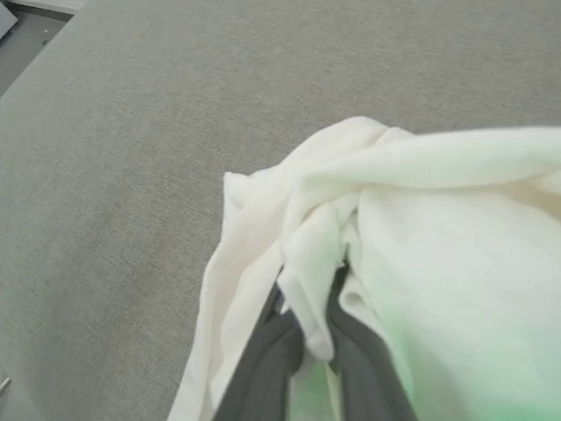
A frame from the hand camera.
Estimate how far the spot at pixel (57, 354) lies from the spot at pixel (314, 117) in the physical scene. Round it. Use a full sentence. Taking depth into account, the spot at pixel (314, 117) and the spot at pixel (57, 354) are 9in apart.
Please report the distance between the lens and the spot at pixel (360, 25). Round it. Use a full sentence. The spot at pixel (360, 25) is at a depth of 11in.
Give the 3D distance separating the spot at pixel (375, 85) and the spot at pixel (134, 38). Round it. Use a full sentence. The distance from the spot at pixel (375, 85) to the spot at pixel (134, 38) is 10in.
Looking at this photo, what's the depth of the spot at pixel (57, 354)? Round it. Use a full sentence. The z-distance from the camera to the spot at pixel (57, 354) is 10in.
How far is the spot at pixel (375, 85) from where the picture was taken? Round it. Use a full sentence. Along the camera's viewing axis, the spot at pixel (375, 85) is 9in out.
